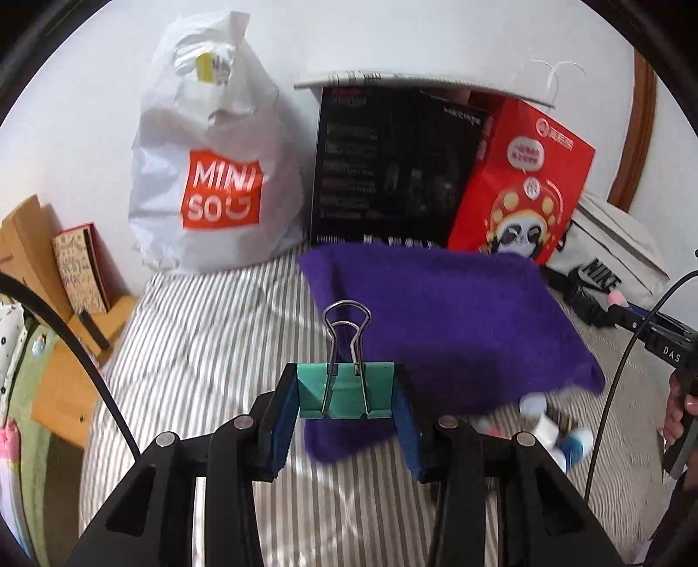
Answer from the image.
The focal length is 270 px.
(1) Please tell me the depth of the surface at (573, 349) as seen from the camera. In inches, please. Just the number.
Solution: 10.1
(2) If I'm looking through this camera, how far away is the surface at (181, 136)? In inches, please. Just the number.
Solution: 7.2
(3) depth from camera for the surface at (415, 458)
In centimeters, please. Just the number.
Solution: 6.9
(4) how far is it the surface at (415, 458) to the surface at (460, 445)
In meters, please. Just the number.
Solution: 0.014
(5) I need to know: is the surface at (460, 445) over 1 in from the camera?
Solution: yes
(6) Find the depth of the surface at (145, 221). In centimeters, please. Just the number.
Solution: 24.7
